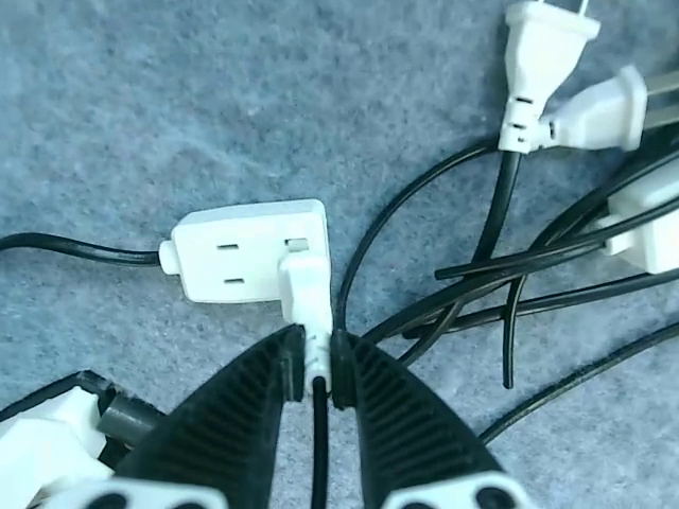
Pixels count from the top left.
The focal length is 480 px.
The distance from the camera to the point at [134, 397] exceeds that to the point at [59, 39] by 5.5cm.
The white outlet socket at pixel [239, 256] lies at a distance from the white two-prong plug at pixel [305, 287] of about 3.3cm.
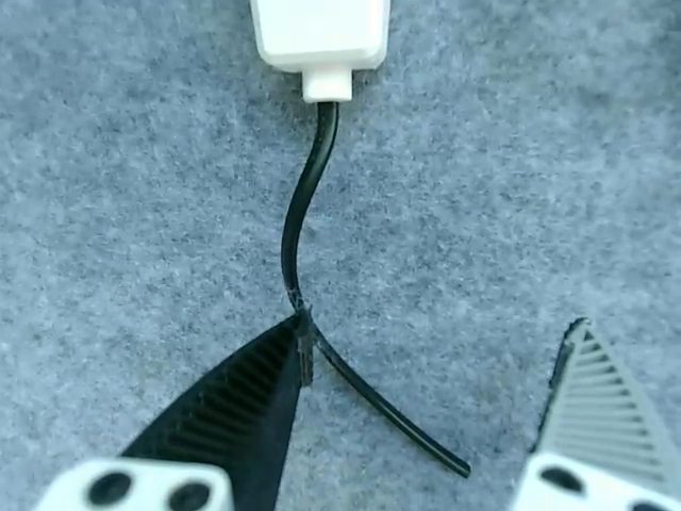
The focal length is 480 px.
The white outlet at pixel [320, 31] lies at a distance from the point at [435, 207] of about 5.2cm.
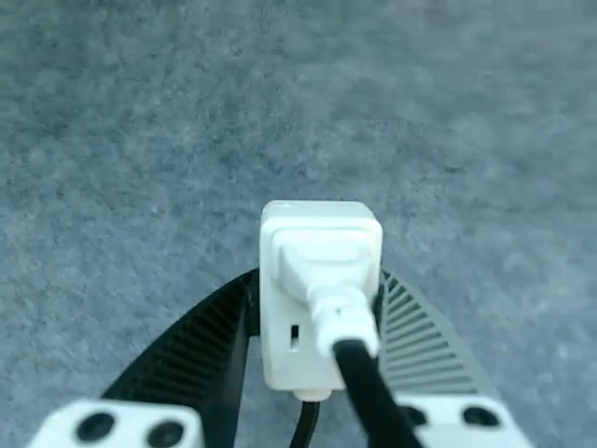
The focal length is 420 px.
The point at [412, 322] lies at a distance from the white plug at pixel [321, 258] of about 2.8cm.
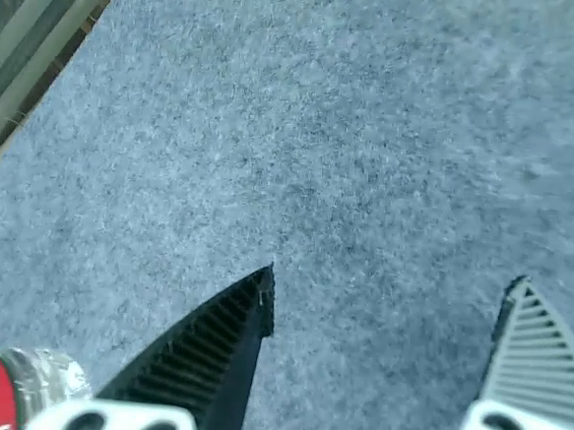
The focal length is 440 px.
The point at [437, 307] lies at a distance from the red label at pixel [8, 401] of about 14.6cm.
